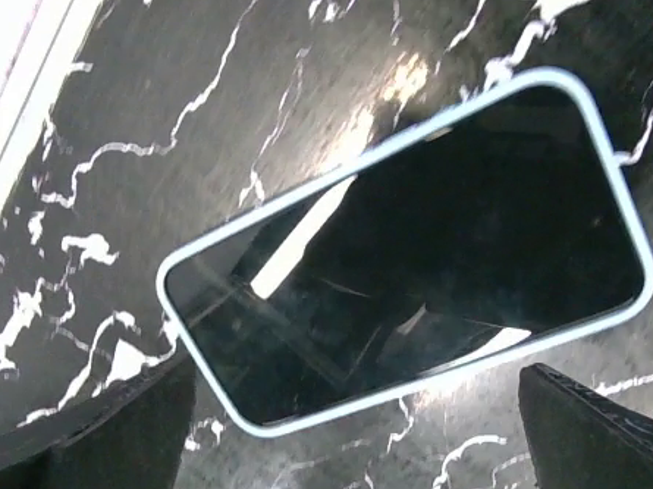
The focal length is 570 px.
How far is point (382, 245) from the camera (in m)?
0.17
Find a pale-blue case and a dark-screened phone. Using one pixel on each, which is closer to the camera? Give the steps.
Pale-blue case: pixel (624, 193), depth: about 15.2 cm
Dark-screened phone: pixel (405, 263), depth: about 17.5 cm
Comparison: 15.2 < 17.5
Answer: pale-blue case
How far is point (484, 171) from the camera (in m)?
0.16
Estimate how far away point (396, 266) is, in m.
0.18
